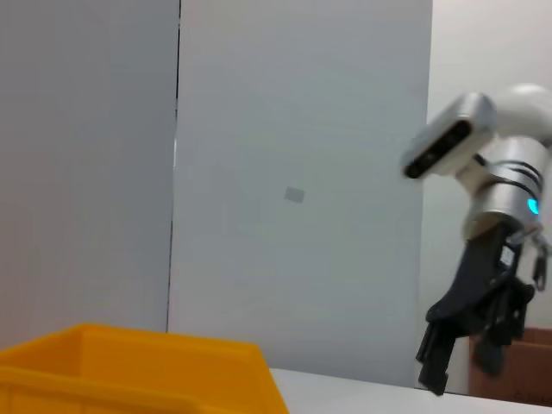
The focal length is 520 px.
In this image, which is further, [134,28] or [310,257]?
[310,257]

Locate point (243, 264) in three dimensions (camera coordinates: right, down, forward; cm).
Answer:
(-4.3, 8.9, 84.7)

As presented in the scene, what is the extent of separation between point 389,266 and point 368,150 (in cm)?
18.3

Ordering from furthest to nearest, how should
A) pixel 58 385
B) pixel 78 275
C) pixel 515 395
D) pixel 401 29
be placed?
pixel 515 395 > pixel 401 29 > pixel 78 275 > pixel 58 385

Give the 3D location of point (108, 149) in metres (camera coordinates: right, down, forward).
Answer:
(-0.207, -0.077, 0.676)

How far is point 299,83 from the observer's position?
82.1cm

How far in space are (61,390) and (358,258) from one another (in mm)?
538

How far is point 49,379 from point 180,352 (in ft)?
0.440

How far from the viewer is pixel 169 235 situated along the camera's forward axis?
84.9 centimetres

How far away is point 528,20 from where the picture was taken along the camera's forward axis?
224.1cm

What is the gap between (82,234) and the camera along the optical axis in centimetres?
63.3

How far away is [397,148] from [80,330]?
0.527 meters

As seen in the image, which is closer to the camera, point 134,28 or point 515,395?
point 134,28

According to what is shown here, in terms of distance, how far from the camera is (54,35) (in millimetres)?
578

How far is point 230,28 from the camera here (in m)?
0.830

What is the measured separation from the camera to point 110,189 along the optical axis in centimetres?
68.6

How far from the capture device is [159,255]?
2.687 ft

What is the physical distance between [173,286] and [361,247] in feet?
1.020

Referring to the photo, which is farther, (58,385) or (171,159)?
(171,159)

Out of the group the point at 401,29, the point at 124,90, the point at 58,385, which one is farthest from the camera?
the point at 401,29

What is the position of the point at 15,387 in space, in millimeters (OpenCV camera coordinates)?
(-185, 130, 385)

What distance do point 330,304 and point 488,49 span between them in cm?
185.6

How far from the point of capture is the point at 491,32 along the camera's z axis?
225.6cm
